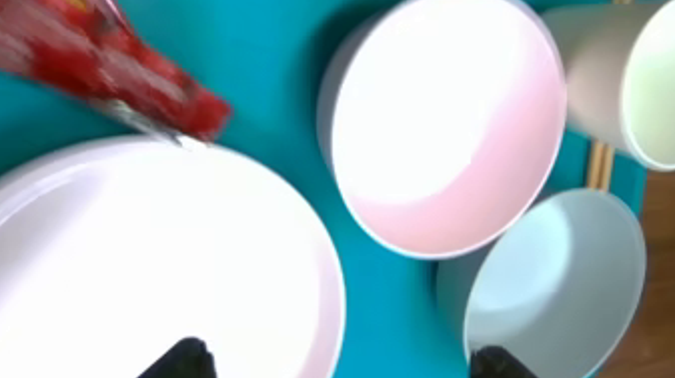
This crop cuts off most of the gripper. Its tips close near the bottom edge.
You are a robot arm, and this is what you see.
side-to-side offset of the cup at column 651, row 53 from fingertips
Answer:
13.4cm right
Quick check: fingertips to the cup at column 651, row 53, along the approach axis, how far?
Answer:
Approximately 20.1cm
